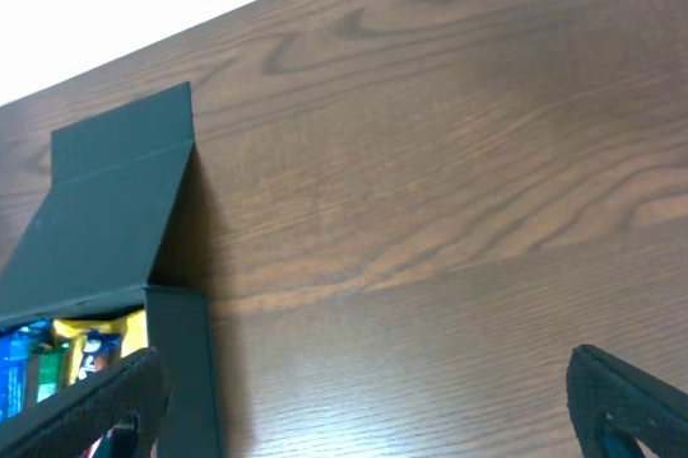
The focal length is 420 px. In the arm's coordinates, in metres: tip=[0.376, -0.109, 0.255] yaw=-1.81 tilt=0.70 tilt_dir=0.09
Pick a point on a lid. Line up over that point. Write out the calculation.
Lid: at (82, 258)
Where the gripper would land: (445, 338)
Gap right in the image ≈ -0.325 m
Gap up in the image ≈ 0.067 m
Image right, in the arm's axes = (cos(yaw), sin(yaw)) = (cos(-1.81), sin(-1.81)) = (-0.237, -0.972)
Image up, in the arm's axes = (-sin(yaw), cos(yaw)) = (0.972, -0.237)
Move = gap right × image right + gap up × image up = -0.325 × (-0.237, -0.972) + 0.067 × (0.972, -0.237) = (0.142, 0.300) m
Goal = tip + move = (0.376, -0.109) + (0.142, 0.300) = (0.518, 0.191) m
Distance to move = √(0.142² + 0.300²) = 0.332 m
Lined up already (within 0.02 m)? 0.332 ≥ 0.02, so no
